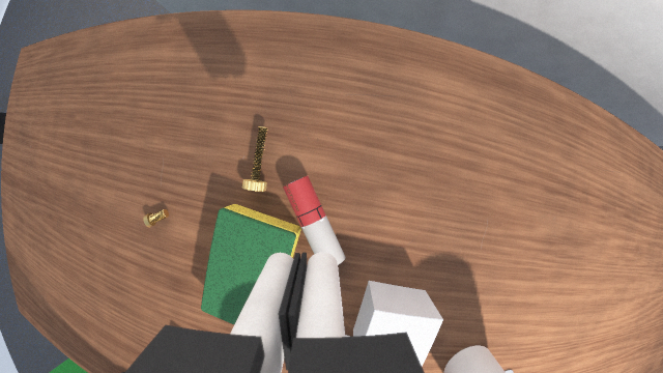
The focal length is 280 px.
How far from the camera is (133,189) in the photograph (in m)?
0.227

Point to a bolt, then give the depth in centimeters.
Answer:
(255, 180), 20.7 centimeters

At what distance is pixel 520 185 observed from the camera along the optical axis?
0.209 meters

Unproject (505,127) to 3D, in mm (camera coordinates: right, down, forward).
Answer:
(152, -51, 206)

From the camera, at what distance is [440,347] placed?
0.224m

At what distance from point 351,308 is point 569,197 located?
24.1 centimetres

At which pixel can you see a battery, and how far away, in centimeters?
(313, 218), 19.9 centimeters

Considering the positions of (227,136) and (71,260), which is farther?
(71,260)

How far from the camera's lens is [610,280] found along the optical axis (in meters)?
0.209

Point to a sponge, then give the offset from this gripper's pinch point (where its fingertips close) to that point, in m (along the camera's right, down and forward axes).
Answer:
(241, 257), offset (-0.056, 0.019, 0.095)

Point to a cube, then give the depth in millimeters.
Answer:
(399, 315), 170 millimeters

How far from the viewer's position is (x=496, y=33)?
519 mm

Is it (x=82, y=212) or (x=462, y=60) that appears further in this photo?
(x=82, y=212)

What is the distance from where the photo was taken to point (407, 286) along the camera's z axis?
0.724 ft

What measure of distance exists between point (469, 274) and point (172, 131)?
0.973ft

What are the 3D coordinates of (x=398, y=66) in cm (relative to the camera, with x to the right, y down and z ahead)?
(5.4, -9.8, 20.8)

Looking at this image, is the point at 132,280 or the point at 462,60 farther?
the point at 132,280

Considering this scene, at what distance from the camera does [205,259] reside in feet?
0.747

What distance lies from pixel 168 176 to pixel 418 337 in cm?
24.6

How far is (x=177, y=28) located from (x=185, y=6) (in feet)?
2.060

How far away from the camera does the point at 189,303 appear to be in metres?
0.233
